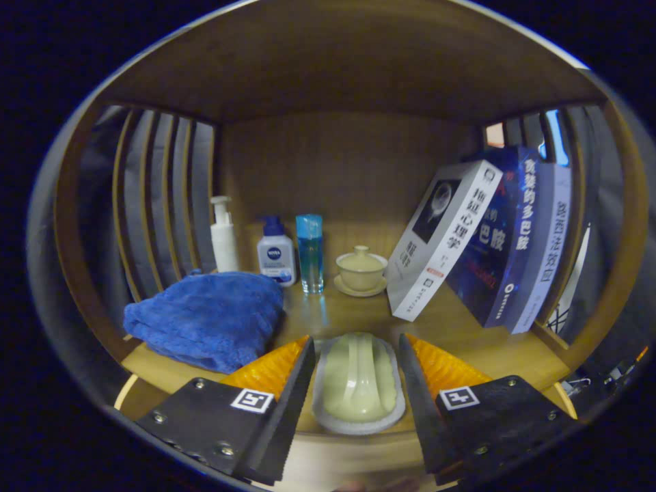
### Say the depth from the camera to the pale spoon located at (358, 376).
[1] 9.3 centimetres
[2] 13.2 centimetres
2

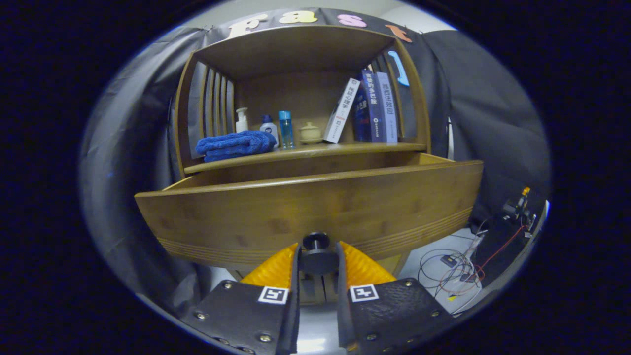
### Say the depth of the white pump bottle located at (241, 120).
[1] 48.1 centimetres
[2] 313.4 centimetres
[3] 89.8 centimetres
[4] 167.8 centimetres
1

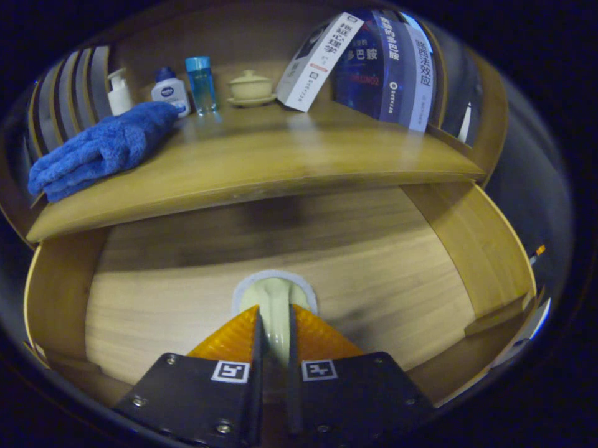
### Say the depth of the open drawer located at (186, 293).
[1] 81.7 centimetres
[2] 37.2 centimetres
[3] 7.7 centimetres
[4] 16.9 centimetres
4

